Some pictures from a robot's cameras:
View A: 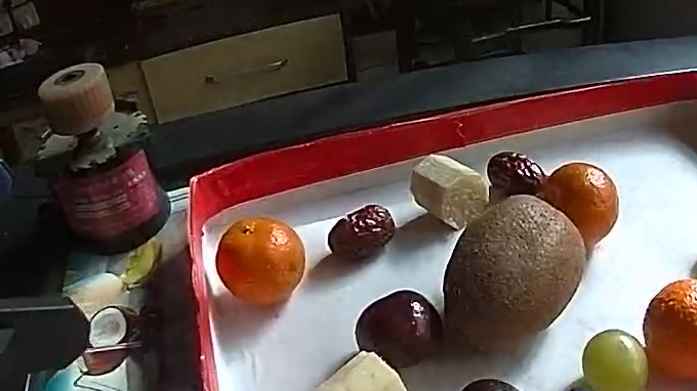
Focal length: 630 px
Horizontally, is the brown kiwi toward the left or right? right
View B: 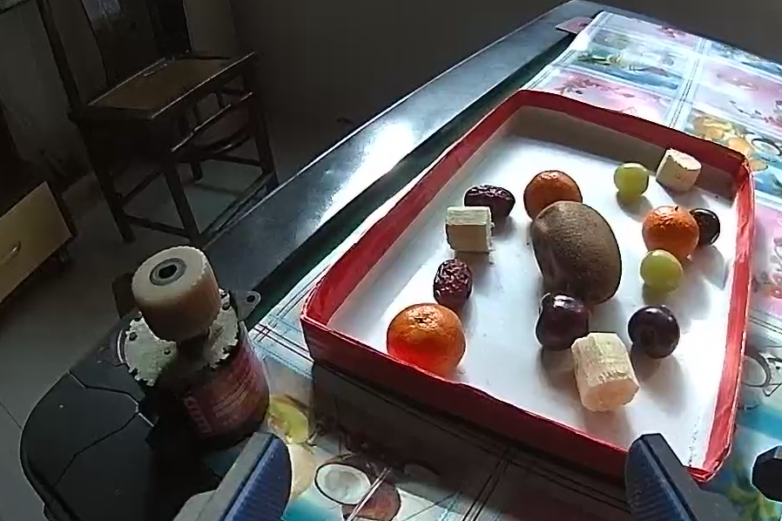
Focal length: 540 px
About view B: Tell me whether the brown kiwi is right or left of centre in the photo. right
